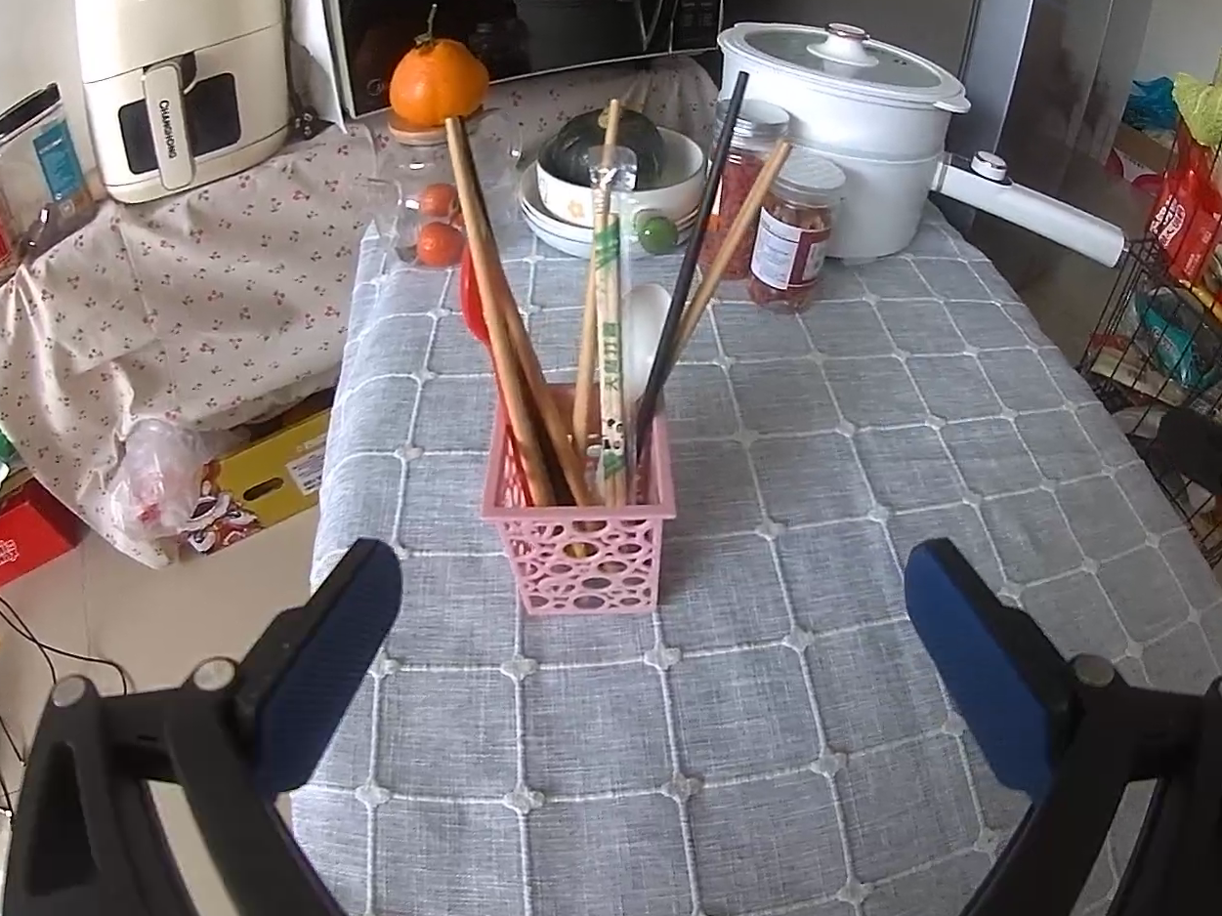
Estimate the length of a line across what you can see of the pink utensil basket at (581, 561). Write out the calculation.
True size ≈ 7.5 cm
Opposite edges: (481, 508), (670, 518)
Size in the image = sqrt((670 - 481)^2 + (518 - 508)^2) = 189 px
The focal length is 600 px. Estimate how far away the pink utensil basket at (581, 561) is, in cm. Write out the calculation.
Distance from the camera = focal length * true size / size in the image = 600 * 7.5 / 189 = 23.8 cm
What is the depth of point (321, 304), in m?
0.592
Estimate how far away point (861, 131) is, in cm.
42.9
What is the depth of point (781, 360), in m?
0.436
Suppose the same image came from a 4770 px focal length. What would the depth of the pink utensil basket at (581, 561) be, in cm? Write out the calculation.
Distance from the camera = focal length * true size / size in the image = 4770 * 7.5 / 189 = 189.3 cm
